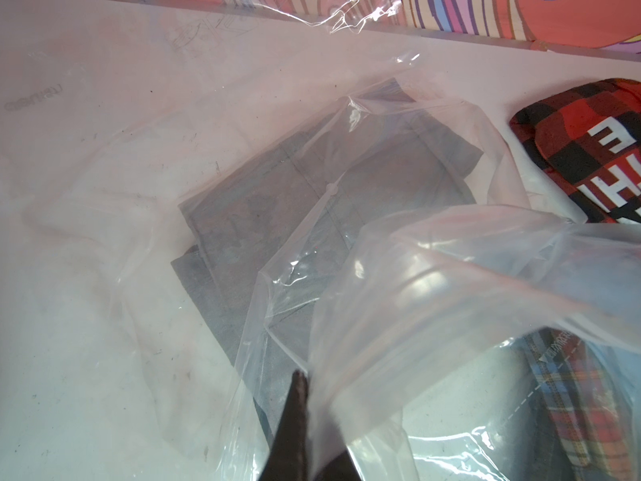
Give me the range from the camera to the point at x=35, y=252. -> 24.6 centimetres
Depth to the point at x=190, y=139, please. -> 29.5 centimetres
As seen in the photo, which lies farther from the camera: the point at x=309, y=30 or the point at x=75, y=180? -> the point at x=309, y=30
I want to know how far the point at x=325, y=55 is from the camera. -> 34.8 centimetres
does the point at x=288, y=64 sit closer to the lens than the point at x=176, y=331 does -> no
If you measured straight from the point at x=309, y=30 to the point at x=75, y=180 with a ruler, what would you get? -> 33.0 centimetres
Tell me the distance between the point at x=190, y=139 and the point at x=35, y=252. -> 18.4 centimetres
